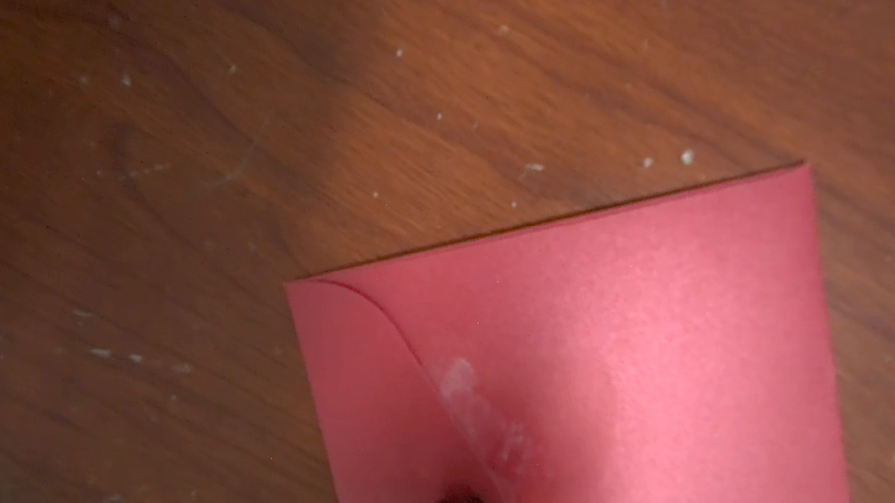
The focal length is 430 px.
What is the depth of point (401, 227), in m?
0.090
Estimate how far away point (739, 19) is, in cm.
8.4
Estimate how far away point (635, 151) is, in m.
0.087
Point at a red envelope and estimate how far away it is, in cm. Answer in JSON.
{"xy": [585, 367], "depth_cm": 9.0}
